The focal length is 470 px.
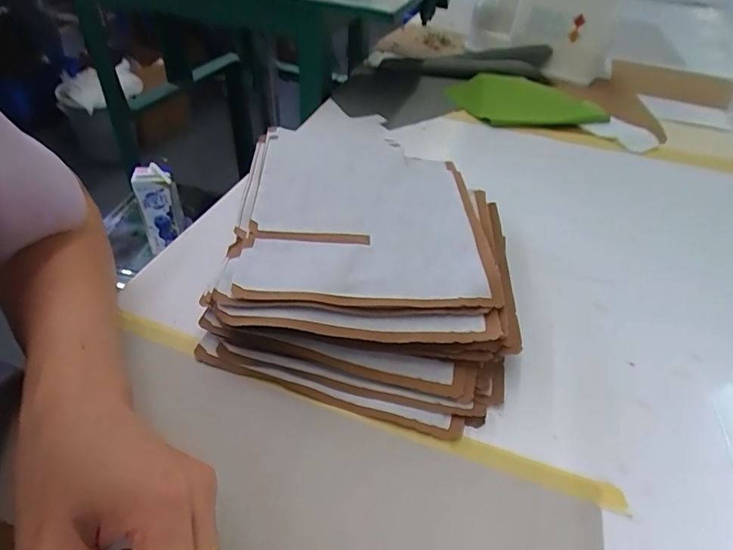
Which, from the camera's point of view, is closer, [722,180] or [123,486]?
[123,486]

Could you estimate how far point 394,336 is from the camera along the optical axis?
32.1cm

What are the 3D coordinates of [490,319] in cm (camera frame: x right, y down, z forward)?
(8.7, 3.2, 33.1)

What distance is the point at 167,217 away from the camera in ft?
2.347

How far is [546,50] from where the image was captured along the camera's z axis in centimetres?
77.8

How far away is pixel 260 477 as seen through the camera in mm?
287

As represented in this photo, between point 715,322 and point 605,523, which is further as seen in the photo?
point 715,322

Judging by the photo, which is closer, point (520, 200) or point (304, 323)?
point (304, 323)

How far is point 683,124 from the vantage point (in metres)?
0.699

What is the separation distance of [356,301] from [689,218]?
0.581 metres

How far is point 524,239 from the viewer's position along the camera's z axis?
82.3 cm

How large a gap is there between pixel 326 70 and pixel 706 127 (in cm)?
57.6

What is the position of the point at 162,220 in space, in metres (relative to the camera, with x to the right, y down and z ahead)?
(-0.311, -0.084, 0.719)

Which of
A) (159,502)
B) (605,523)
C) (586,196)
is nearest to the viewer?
(159,502)

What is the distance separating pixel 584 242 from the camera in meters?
0.764

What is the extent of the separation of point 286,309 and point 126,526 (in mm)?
163

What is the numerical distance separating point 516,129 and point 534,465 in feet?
1.573

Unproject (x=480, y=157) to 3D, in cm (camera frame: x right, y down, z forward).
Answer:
(16.6, -17.0, 68.3)

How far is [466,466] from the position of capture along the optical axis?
0.293 meters

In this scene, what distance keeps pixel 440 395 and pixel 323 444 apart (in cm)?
8.4

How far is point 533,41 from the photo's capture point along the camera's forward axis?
0.751 m

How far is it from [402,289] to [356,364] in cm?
6.2

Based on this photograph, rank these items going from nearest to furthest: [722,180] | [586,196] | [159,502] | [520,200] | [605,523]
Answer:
[159,502], [605,523], [722,180], [586,196], [520,200]
